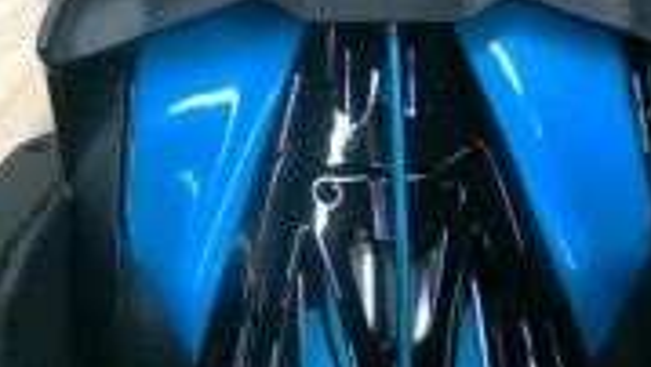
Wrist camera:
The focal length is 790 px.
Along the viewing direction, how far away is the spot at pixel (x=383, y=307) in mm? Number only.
75
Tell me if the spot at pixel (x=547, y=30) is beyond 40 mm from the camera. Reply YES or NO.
YES
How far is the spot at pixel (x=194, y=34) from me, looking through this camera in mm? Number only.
74
